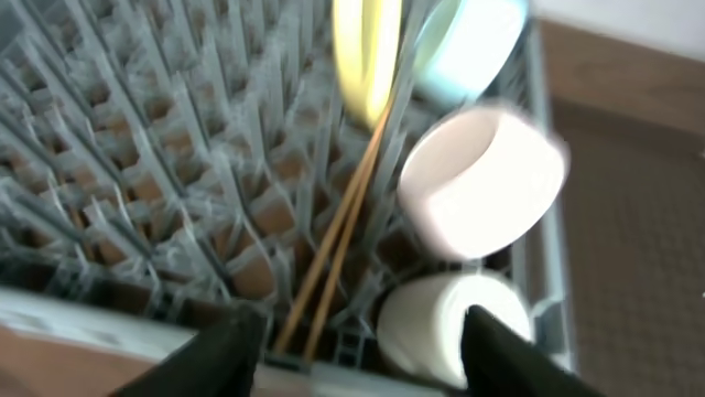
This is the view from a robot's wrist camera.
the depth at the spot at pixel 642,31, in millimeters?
524 millimeters.
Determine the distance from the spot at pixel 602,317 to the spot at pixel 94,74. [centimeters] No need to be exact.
51 centimeters.
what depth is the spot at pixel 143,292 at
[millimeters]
257 millimeters.
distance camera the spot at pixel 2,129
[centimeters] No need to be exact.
24 centimeters.
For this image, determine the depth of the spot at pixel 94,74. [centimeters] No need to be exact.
33 centimeters.
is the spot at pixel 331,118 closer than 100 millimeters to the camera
No.
